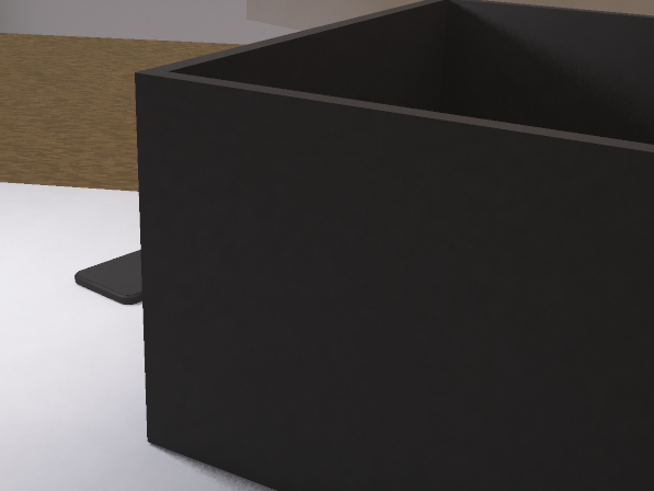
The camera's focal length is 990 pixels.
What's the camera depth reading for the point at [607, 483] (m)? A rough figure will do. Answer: Roughly 0.45 meters
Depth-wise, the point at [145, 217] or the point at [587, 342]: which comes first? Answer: The point at [587, 342]
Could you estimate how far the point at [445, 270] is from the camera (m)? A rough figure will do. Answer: Roughly 0.45 meters
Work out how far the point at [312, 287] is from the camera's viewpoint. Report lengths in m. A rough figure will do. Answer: Roughly 0.49 meters
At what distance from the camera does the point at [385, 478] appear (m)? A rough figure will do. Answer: Roughly 0.51 meters
